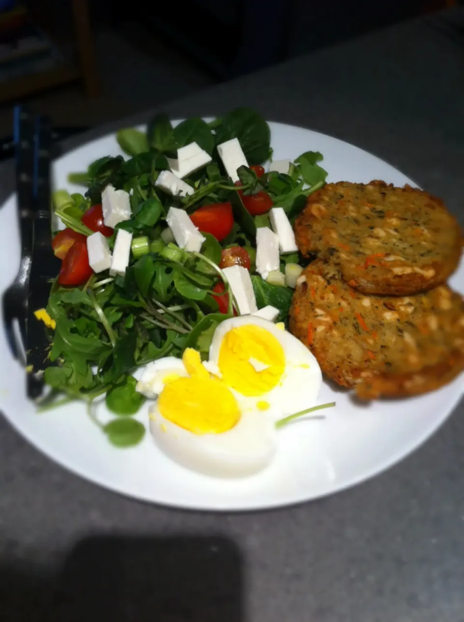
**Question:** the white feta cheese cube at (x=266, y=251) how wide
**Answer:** 1.3 cm

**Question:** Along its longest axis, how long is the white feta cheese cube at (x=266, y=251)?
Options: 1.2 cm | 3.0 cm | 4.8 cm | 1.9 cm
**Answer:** 3.0 cm

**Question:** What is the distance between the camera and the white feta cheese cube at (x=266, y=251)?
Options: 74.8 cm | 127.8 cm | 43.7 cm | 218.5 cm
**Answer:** 43.7 cm

